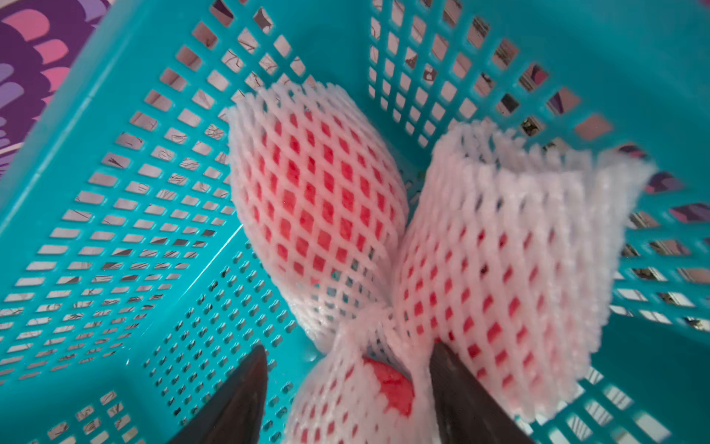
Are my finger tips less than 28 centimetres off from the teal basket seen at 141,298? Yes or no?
Yes.
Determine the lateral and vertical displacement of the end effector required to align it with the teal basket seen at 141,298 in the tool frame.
14.6 centimetres to the left, 3.7 centimetres down.
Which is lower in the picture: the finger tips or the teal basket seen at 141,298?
The finger tips.
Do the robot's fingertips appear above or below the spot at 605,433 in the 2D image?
Above.
